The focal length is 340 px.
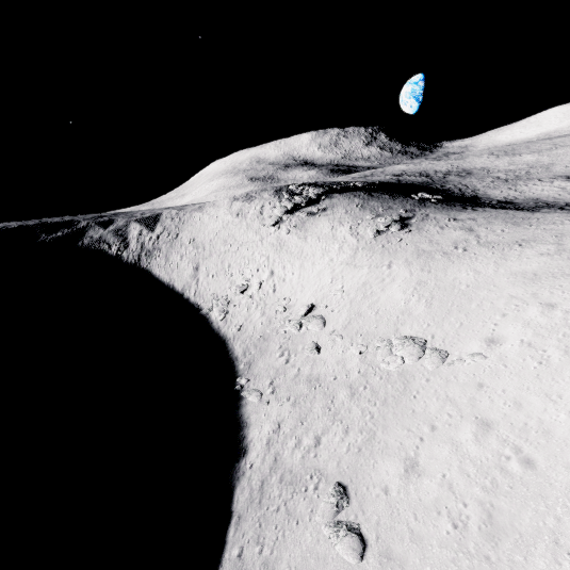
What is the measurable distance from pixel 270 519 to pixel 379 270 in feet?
72.1

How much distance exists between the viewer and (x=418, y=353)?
19.7 metres

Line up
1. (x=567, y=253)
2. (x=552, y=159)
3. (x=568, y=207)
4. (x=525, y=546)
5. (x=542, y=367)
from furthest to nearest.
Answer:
(x=552, y=159)
(x=568, y=207)
(x=567, y=253)
(x=542, y=367)
(x=525, y=546)

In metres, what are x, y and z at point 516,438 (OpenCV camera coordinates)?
(8.22, 5.49, 12.41)

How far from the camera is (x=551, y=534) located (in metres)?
9.19

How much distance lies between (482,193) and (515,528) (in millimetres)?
48355

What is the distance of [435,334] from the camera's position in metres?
20.7

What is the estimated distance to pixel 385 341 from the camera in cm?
2239

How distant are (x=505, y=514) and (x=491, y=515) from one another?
1.22ft

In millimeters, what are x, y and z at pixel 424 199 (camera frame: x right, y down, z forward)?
(16796, -10270, 42619)

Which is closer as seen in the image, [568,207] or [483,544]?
[483,544]

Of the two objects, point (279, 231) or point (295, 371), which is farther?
point (279, 231)

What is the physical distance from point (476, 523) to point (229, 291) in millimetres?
29587

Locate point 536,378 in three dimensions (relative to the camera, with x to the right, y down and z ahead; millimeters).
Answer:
(10235, 3850, 14332)

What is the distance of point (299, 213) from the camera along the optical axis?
138ft

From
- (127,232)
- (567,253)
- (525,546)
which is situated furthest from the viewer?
(127,232)

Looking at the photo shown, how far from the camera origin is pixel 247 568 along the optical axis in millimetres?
11680

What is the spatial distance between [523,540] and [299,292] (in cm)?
2478

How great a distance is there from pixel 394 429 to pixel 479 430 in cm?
350

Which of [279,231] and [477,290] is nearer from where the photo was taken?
[477,290]

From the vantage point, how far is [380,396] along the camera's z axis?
18102 millimetres

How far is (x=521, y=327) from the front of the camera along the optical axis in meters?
17.6

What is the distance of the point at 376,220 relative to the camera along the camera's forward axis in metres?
37.7
